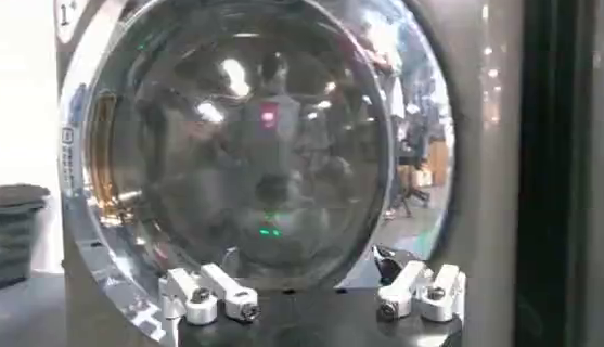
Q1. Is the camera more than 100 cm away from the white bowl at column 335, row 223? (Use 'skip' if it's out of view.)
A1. skip

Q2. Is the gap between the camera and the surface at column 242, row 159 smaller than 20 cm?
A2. No.

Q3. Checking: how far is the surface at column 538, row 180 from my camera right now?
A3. Approx. 42.5 cm.

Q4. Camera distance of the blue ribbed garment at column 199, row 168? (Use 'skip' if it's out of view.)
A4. skip

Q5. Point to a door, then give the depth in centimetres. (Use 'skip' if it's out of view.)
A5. column 255, row 127, 50.2 cm

